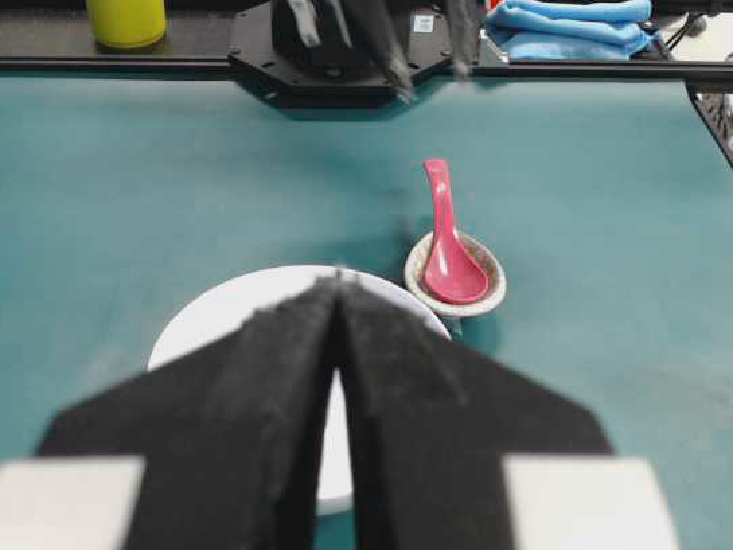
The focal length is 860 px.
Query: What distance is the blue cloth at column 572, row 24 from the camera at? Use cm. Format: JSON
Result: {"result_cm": 88.7}
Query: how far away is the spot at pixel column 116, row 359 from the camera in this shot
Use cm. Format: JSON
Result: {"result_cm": 52.4}
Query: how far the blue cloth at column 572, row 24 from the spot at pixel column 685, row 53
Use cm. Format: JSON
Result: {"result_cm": 12.0}
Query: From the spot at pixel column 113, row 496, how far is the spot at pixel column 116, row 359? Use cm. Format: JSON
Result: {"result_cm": 48.5}
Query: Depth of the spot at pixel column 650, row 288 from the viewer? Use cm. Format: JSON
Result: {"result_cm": 60.5}
